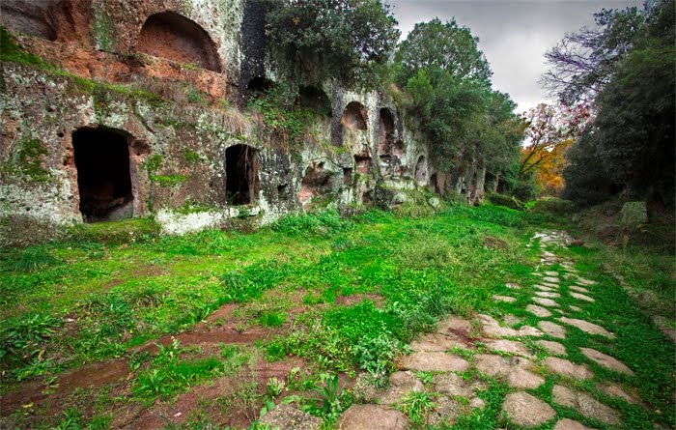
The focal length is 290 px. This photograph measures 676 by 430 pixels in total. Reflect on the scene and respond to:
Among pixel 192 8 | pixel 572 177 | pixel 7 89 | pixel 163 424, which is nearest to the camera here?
pixel 163 424

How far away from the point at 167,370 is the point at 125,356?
2.33 feet

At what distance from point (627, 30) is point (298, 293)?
18.1m

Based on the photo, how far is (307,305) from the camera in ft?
15.6

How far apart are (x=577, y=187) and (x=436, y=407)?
69.7ft

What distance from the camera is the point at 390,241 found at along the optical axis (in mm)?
9289

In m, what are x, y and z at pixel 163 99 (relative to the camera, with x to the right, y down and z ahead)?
(-4.71, -3.13, 7.75)

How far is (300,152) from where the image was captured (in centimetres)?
1119

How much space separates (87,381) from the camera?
115 inches

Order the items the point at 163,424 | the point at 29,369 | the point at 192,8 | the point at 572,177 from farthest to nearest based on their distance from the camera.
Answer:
the point at 572,177 → the point at 192,8 → the point at 29,369 → the point at 163,424

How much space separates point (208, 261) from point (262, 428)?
470 cm

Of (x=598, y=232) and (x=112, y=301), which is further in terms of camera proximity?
(x=598, y=232)

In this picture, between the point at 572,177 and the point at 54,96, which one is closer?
the point at 54,96

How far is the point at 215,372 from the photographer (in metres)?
3.06

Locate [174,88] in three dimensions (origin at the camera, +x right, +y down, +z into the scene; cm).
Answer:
(-461, -356, 807)

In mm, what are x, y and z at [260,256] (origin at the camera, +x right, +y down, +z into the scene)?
(-1884, 1006, 6949)

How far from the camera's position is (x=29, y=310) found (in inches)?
150

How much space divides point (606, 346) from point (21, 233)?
1032 cm

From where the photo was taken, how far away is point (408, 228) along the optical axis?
1165cm

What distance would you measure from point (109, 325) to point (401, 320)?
12.7 feet

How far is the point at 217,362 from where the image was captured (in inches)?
126

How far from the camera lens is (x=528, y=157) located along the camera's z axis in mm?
32562
